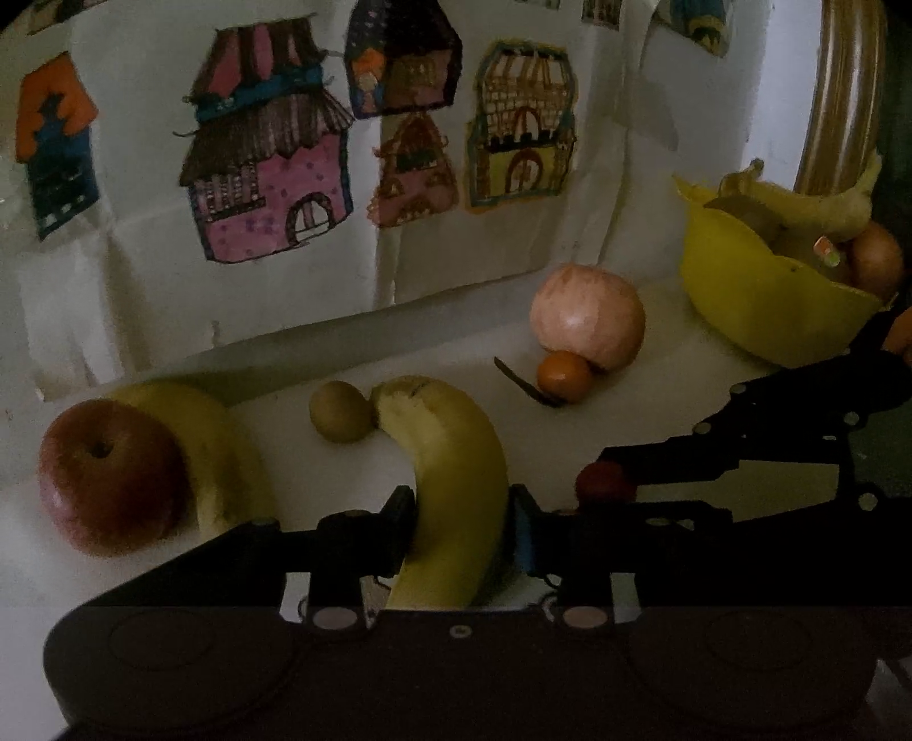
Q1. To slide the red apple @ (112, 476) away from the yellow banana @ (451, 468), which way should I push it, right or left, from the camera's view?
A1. left

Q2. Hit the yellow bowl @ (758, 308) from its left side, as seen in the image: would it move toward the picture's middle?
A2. no

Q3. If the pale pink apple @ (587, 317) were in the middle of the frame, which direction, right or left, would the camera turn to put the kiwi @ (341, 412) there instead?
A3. left

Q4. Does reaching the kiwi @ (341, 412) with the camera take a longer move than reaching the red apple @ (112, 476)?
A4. yes

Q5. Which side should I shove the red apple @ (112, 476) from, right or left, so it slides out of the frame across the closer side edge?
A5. right

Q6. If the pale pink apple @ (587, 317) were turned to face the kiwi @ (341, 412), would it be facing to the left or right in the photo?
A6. left

